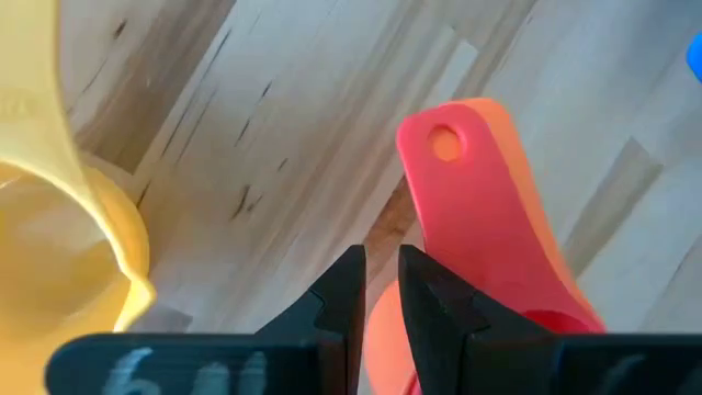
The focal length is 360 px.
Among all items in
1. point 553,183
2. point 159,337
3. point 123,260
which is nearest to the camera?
point 159,337

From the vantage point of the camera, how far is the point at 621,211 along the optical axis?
18.5cm

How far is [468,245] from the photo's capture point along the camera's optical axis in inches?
4.02

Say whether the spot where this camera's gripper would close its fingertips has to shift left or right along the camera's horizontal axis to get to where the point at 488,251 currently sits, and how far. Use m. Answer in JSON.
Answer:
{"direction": "right", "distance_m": 0.029}

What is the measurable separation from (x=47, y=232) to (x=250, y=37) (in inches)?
3.81

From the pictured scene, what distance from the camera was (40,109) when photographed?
8.5 cm

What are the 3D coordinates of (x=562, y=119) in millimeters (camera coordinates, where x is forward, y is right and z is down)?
(165, 98, -38)

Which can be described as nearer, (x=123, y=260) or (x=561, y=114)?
(x=123, y=260)

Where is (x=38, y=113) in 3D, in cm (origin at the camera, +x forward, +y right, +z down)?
(8.4, -7.6, -2.1)

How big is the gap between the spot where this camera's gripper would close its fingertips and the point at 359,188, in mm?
45

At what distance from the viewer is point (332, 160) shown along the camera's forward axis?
141mm

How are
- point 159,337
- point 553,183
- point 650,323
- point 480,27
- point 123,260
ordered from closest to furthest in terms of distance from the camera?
point 159,337 < point 123,260 < point 480,27 < point 553,183 < point 650,323

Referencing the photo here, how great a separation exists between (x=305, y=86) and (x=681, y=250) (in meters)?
0.23

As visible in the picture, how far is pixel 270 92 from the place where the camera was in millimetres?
131

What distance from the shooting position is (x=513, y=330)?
0.194ft

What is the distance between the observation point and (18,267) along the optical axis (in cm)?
11.9

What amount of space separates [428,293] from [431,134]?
0.05 m

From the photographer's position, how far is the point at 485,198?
104 millimetres

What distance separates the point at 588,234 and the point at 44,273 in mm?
236

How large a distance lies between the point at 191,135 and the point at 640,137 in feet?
0.69

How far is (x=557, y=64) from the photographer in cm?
15.9

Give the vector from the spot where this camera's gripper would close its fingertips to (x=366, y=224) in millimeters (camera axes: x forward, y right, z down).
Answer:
(41, -4, -9)

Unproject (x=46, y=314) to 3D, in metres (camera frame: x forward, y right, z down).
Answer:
(0.121, -0.106, 0.039)

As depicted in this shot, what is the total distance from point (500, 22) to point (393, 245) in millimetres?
105

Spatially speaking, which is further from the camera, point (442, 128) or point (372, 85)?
point (372, 85)

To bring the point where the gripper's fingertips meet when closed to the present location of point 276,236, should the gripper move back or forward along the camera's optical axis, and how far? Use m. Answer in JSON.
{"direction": "forward", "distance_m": 0.032}

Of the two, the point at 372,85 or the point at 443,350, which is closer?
the point at 443,350
